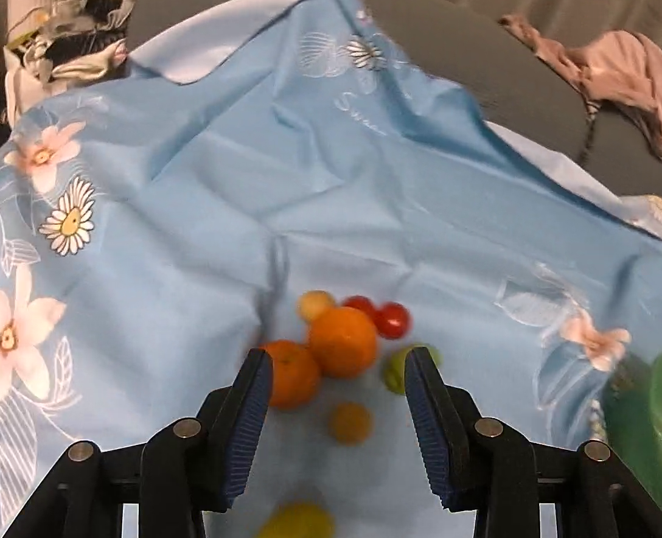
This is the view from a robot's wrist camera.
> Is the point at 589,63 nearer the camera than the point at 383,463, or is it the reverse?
The point at 383,463
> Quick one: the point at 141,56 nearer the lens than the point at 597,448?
No
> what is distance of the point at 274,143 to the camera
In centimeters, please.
38.9cm
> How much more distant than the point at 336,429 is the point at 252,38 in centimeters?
22.8cm
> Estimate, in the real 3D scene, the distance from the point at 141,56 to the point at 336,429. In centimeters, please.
53.0cm
